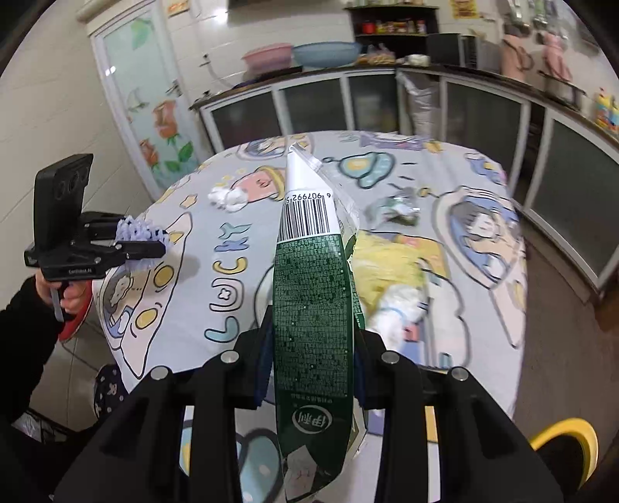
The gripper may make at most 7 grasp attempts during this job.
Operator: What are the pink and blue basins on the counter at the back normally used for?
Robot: They are normally used for holding water or for washing things.
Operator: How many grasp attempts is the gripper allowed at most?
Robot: It is allowed at most 7 grasp attempts.
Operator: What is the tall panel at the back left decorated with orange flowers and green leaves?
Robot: It is a door with a white frame and a frosted-looking panel.
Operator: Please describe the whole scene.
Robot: This is a kitchen with a cartoon-patterned table in the middle and cabinets and counters along the back and right. A black gripper in the foreground is holding a piece of packaging over the table, where several crumpled bits of litter lie. At the left, a person's hand holds another black gripper device.
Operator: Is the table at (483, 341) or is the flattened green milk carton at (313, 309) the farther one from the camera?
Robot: The table.
